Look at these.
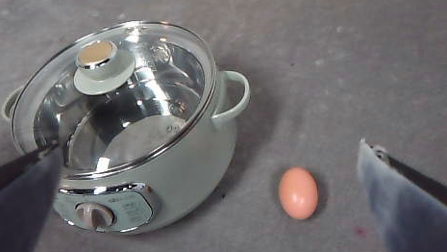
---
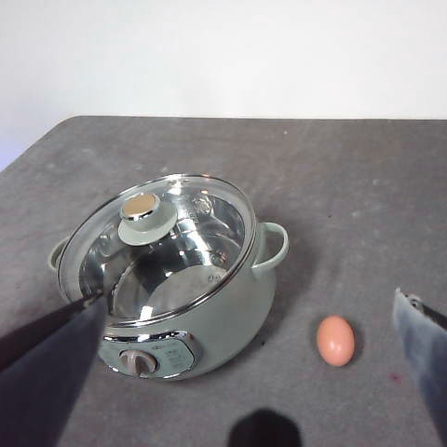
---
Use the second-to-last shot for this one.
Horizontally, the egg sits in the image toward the right.
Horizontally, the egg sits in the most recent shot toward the right.
